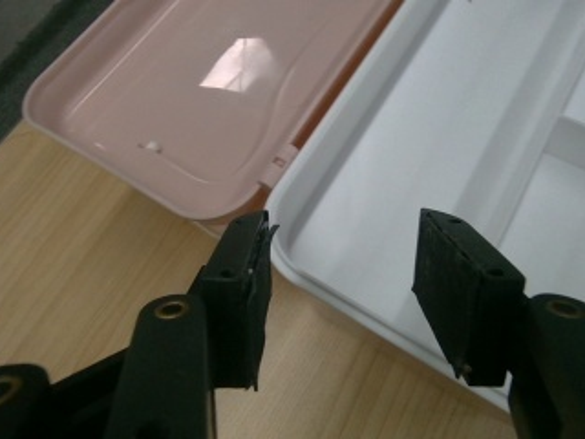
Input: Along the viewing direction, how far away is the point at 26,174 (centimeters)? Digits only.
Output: 32.6
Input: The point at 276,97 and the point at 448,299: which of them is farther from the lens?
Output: point at 276,97
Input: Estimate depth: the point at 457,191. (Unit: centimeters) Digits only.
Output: 17.1
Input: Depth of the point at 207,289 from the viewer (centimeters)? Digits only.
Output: 7.3
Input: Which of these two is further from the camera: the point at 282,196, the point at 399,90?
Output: point at 399,90
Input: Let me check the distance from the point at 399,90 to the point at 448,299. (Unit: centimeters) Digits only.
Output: 13.4
